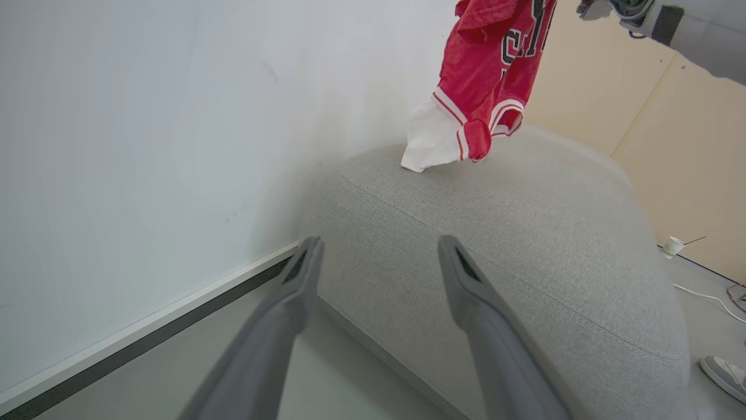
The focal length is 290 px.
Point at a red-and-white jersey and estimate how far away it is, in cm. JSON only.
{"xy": [486, 65], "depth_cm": 36.9}
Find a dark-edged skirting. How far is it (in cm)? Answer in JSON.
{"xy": [146, 332], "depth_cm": 44.7}
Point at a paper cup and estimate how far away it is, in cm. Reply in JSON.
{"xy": [673, 246], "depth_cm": 104.5}
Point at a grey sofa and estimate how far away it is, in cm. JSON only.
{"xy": [495, 233], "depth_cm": 37.2}
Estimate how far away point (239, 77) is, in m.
0.393
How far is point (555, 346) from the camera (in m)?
0.310
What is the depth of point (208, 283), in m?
0.528
